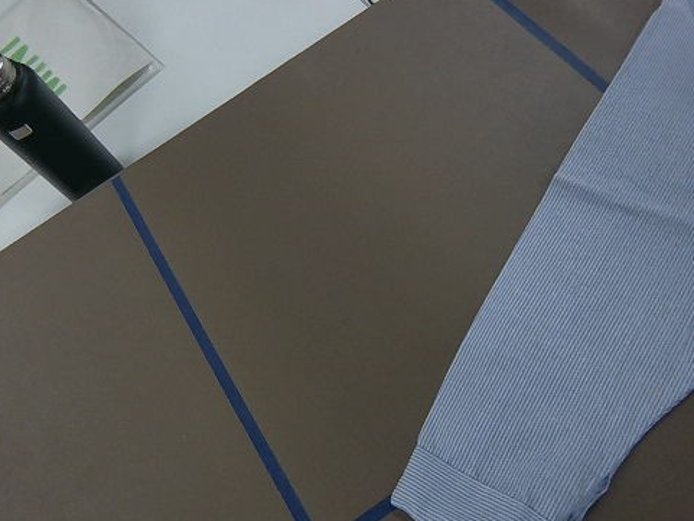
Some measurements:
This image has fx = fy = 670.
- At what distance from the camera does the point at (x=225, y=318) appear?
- Approx. 56.6 centimeters
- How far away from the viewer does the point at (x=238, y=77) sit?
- Approx. 81.8 centimeters
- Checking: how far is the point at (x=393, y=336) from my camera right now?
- Approx. 52.9 centimeters
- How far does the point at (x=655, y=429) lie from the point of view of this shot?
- Approx. 46.4 centimeters
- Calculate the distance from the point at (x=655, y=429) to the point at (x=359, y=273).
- Approx. 24.4 centimeters
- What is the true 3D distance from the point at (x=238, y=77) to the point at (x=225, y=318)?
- Approx. 37.3 centimeters
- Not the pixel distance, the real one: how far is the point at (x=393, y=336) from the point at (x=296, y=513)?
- Approx. 15.0 centimeters
